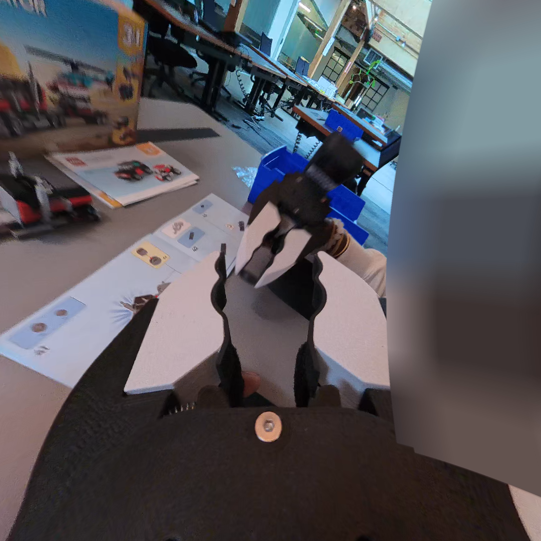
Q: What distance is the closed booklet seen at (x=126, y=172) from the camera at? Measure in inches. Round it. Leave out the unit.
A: 16
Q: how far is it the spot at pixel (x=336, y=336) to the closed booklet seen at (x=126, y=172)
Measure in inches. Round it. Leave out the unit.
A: 18
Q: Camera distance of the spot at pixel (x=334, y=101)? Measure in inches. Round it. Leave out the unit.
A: 193
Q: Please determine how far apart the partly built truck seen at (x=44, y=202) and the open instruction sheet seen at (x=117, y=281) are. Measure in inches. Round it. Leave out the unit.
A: 4
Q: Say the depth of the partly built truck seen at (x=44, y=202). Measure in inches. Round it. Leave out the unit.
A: 9
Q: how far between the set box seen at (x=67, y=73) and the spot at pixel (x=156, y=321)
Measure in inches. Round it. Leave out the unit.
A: 16
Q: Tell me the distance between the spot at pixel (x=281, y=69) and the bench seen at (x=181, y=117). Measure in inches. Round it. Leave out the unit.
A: 177
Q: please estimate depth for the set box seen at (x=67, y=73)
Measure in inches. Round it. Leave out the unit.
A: 12
